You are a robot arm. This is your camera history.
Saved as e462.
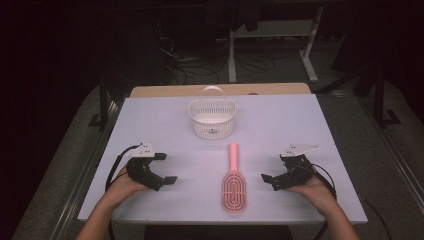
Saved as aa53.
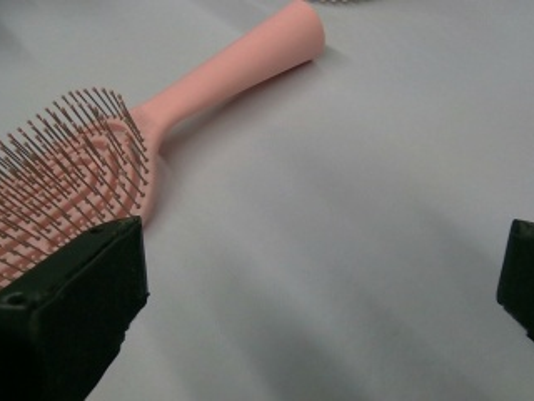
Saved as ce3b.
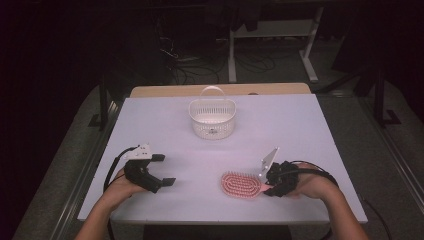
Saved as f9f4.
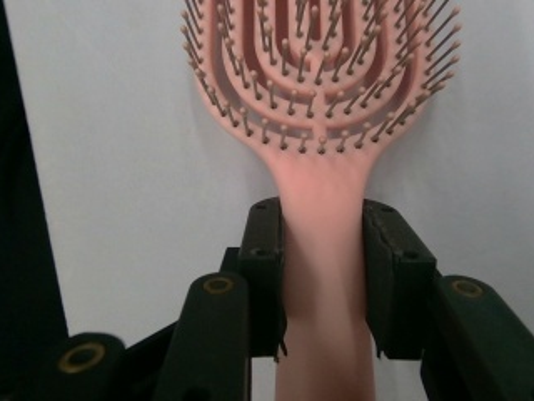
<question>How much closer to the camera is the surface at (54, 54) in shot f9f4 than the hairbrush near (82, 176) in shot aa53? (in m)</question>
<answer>0.047</answer>
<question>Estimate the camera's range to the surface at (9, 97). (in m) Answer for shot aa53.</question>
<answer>0.220</answer>
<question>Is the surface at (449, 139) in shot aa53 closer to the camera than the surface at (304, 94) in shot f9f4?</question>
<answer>no</answer>
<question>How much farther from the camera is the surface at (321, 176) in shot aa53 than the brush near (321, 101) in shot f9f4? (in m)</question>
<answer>0.080</answer>
